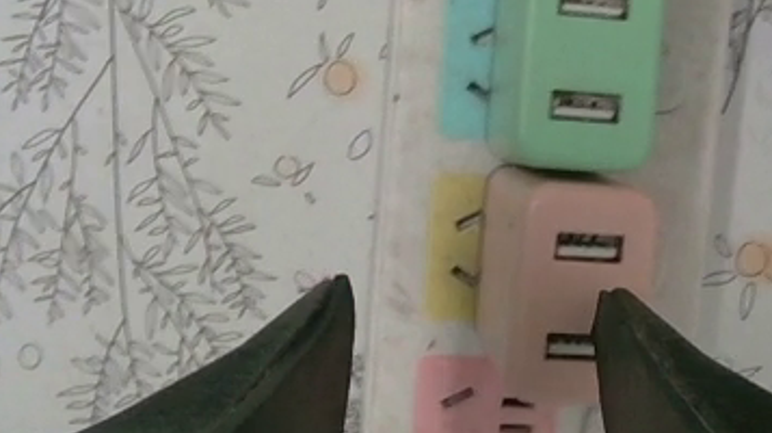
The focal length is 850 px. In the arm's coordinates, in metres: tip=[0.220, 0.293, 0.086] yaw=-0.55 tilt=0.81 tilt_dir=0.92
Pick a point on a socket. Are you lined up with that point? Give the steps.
Socket: at (407, 200)
Going straight down, the gripper lands at: (453, 267)
Gap right in the image ~ -0.011 m
Gap up in the image ~ 0.016 m
Image right, in the arm's axes = (cos(yaw), sin(yaw)) = (cos(-0.55), sin(-0.55)) = (0.853, -0.523)
Image up, in the arm's axes = (-sin(yaw), cos(yaw)) = (0.523, 0.853)
Move = gap right * image right + gap up * image up = -0.011 * (0.853, -0.523) + 0.016 * (0.523, 0.853) = (-0.001, 0.019) m
Target = tip + move = (0.220, 0.293) + (-0.001, 0.019) = (0.219, 0.312) m
Distance to move = sqrt((-0.001)**2 + 0.019**2) = 0.019 m
Lined up (within 0.02 m)? 0.019 < 0.02, so yes
